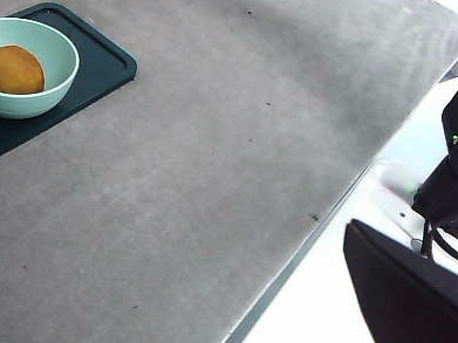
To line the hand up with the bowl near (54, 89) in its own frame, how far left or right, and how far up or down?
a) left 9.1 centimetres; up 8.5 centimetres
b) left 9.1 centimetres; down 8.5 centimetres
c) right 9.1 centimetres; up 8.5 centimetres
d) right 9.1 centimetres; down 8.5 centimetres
b
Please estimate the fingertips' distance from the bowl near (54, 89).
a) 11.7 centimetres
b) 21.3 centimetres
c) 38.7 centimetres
c
